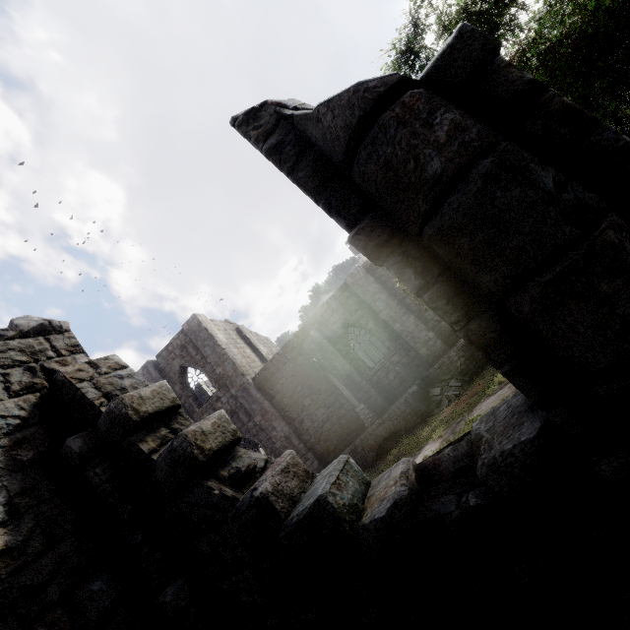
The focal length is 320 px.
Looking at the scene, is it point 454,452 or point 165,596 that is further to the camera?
point 165,596

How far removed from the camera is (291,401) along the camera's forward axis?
63.8ft

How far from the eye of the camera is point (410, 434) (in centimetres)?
1423

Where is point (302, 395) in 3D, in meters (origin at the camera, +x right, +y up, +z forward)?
(-0.76, -4.92, 19.33)

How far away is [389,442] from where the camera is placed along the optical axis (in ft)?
56.5

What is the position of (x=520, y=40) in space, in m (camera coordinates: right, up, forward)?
(3.03, 4.05, 4.65)

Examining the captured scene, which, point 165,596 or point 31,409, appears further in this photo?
point 31,409

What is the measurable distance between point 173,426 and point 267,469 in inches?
55.9

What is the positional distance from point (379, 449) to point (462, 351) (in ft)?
23.1

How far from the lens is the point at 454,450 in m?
2.97

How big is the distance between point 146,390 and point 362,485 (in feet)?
9.78

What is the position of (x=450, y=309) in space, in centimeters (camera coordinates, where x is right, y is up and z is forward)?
(87, 3, 202)

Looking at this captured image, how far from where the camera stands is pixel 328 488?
292 centimetres

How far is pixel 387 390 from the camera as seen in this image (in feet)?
60.0

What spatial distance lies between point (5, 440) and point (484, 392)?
13.4m

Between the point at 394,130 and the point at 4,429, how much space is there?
5.22 meters

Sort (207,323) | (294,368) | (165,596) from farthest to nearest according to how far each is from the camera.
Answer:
(207,323)
(294,368)
(165,596)

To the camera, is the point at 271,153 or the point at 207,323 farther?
the point at 207,323

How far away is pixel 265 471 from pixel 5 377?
3700 mm

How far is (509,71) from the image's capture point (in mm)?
1771

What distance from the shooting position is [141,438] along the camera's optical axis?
381cm

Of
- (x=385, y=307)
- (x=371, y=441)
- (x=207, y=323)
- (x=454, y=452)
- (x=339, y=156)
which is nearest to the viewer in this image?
(x=339, y=156)

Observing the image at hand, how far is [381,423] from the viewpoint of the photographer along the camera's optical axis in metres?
16.3
